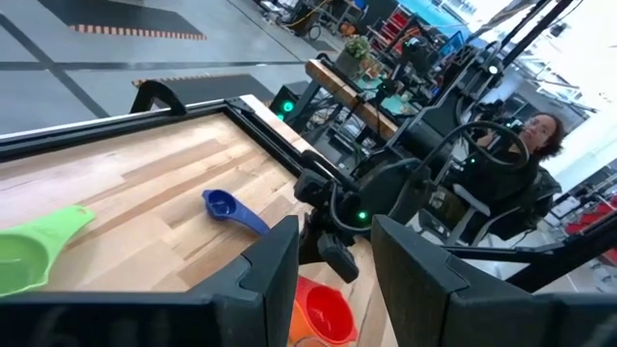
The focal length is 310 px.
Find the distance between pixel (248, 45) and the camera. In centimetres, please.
398.9
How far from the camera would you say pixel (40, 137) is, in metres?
0.406
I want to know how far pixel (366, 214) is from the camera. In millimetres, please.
375
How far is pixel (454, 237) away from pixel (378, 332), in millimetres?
1680
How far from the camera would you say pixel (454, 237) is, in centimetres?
199.1
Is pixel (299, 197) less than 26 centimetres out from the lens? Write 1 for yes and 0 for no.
0
